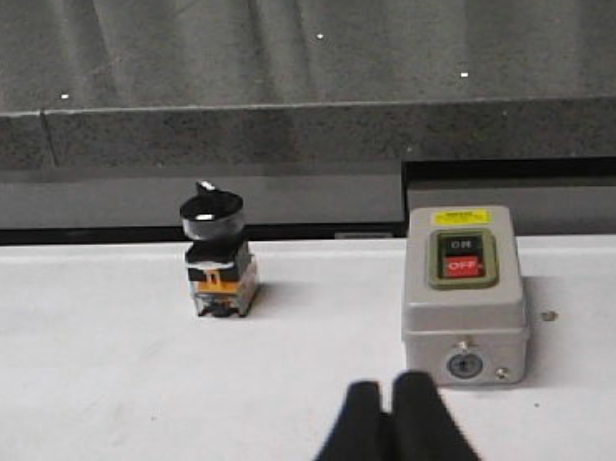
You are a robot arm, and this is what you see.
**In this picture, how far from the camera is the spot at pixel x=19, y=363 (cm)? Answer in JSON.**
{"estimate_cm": 46.0}

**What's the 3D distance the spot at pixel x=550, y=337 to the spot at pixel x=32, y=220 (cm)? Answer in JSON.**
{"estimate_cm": 36.0}

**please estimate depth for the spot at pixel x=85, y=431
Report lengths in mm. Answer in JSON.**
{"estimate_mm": 404}

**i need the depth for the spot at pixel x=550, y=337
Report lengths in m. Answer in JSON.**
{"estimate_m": 0.424}

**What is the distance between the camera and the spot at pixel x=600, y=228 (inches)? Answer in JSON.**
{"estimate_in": 20.3}

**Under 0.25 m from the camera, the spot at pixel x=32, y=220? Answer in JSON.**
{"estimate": false}

